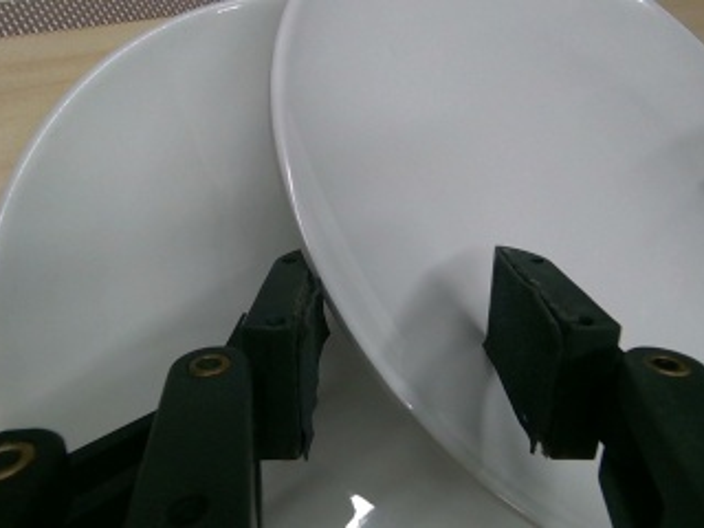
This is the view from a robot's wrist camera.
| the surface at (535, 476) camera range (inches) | 3 |
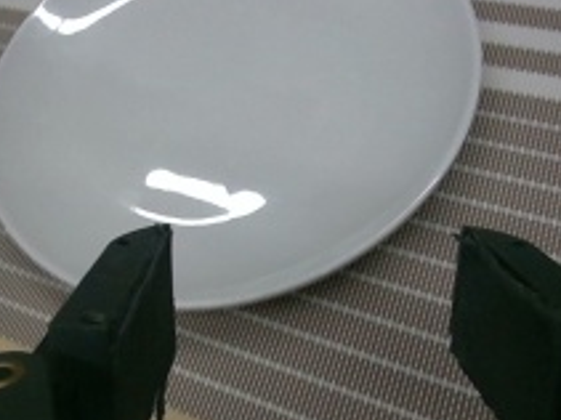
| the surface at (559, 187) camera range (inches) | 8 |
